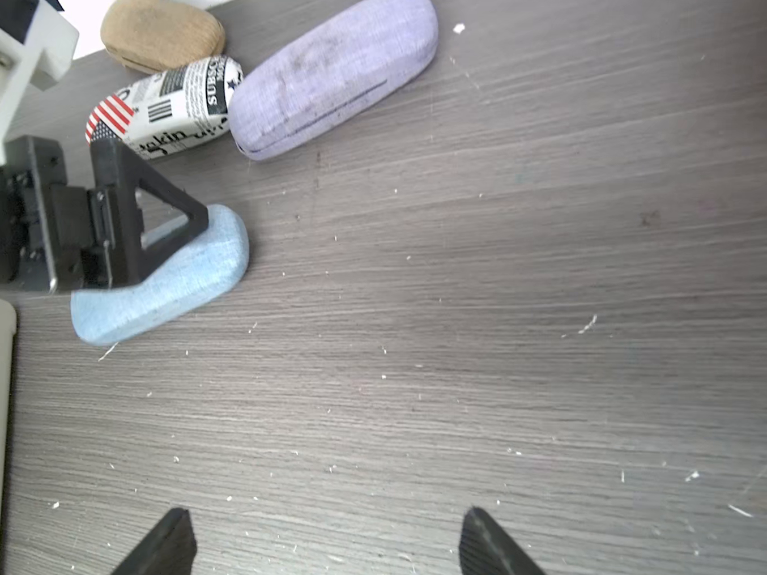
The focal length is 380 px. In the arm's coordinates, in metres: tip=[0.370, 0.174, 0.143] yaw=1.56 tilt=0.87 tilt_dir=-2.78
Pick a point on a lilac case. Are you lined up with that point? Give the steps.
Lilac case: pixel (361, 54)
Where the gripper would land, going straight down: (427, 485)
Error right in the image ≈ -0.018 m
Error up in the image ≈ 0.245 m
Image right, in the arm's axes = (cos(yaw), sin(yaw)) = (cos(1.56), sin(1.56)) = (0.011, 1.000)
Image up, in the arm's axes = (-sin(yaw), cos(yaw)) = (-1.000, 0.011)
Move = error right × image right + error up × image up = -0.018 × (0.011, 1.000) + 0.245 × (-1.000, 0.011) = (-0.245, -0.015) m
Goal = tip + move = (0.370, 0.174) + (-0.245, -0.015) = (0.125, 0.159) m
Distance to move = √((-0.245)² + (-0.015)²) = 0.245 m
Lined up (within 0.02 m)? 0.245 ≥ 0.02, so no
